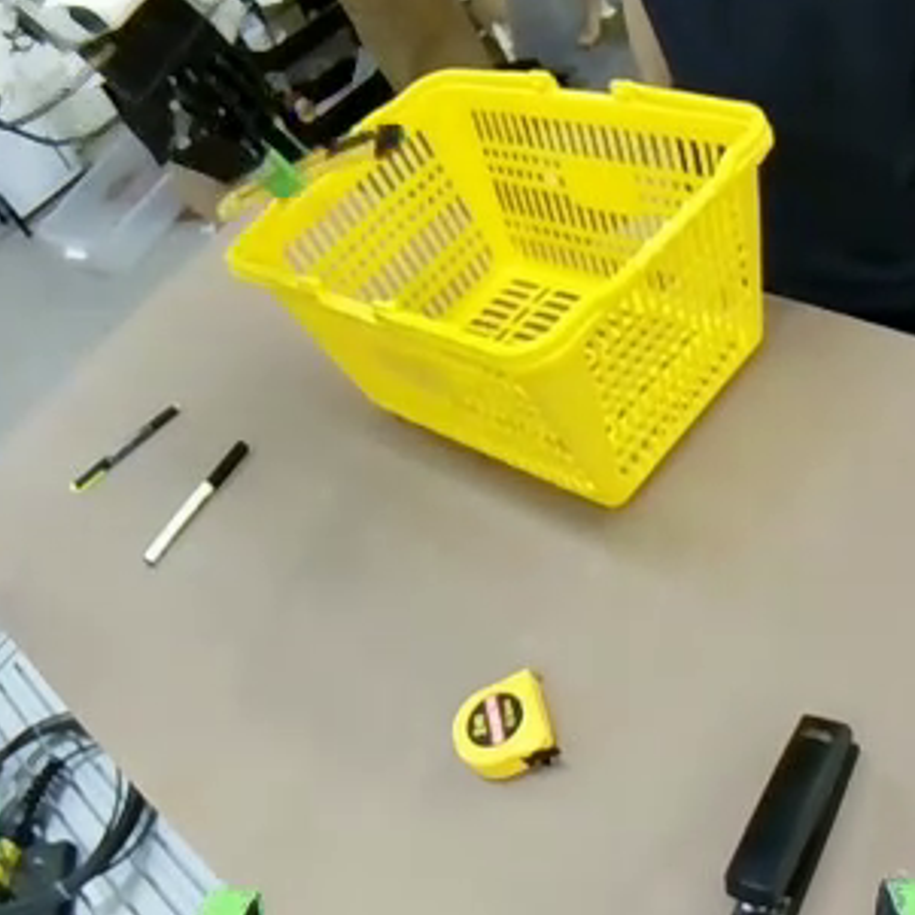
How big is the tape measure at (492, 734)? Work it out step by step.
Actual size ≈ 6.0 cm
Edge pixels: (456, 751), (545, 712)
Size in pixels = sqrt((545 - 456)^2 + (751 - 712)^2) = 97 px
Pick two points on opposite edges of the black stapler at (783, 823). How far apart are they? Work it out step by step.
Actual size ≈ 4.0 cm
Edge pixels: (755, 813), (826, 840)
Size in pixels = sqrt((826 - 755)^2 + (840 - 813)^2) = 76 px
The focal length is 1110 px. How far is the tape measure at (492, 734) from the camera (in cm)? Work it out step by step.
Distance from the camera = focal length * actual size / size in pixels = 1110 * 6.0 / 97 = 68.7 cm
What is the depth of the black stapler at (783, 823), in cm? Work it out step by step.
Distance from the camera = focal length * actual size / size in pixels = 1110 * 4.0 / 76 = 58.4 cm
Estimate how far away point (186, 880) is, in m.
0.877
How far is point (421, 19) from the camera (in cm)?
212.0
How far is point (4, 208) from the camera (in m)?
3.704
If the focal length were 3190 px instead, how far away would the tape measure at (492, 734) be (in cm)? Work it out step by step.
Distance from the camera = focal length * actual size / size in pixels = 3190 * 6.0 / 97 = 197.3 cm
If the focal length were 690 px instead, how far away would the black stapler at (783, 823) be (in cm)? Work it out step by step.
Distance from the camera = focal length * actual size / size in pixels = 690 * 4.0 / 76 = 36.3 cm
